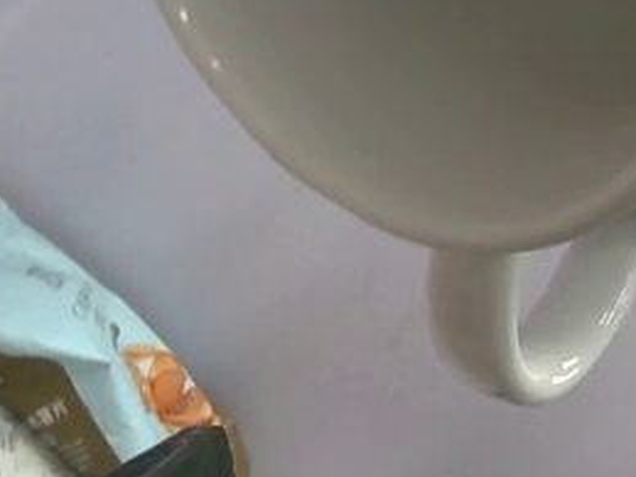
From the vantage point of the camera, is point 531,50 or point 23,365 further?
point 23,365

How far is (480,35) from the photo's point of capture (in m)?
0.144

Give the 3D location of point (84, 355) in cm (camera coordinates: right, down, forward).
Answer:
(-14.0, 7.2, 61.3)

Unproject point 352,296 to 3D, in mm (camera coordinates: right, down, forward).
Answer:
(28, 46, 767)

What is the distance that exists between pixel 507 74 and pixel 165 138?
62.3 cm

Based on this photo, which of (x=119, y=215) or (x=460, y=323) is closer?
(x=460, y=323)

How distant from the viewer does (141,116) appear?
0.742 meters

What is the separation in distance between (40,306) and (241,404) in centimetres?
22.0

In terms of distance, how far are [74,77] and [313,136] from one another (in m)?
0.644

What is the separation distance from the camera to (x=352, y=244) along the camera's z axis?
75.5 centimetres

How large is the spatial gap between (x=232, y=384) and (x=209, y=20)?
684mm

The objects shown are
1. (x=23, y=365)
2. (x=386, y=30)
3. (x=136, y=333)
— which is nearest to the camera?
(x=386, y=30)

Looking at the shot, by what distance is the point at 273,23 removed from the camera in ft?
0.438

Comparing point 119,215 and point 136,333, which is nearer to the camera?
point 136,333

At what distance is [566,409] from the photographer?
0.778 meters

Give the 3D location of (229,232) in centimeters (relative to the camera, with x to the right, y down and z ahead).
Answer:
(-6.5, -0.3, 76.0)

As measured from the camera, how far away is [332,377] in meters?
0.788

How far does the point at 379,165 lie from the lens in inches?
4.86

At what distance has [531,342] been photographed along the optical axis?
0.145m

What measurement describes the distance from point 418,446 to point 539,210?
0.714m

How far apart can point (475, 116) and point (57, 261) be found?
61.2 cm

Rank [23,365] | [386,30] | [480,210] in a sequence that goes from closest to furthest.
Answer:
[480,210] → [386,30] → [23,365]

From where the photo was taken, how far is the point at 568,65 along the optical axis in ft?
0.462
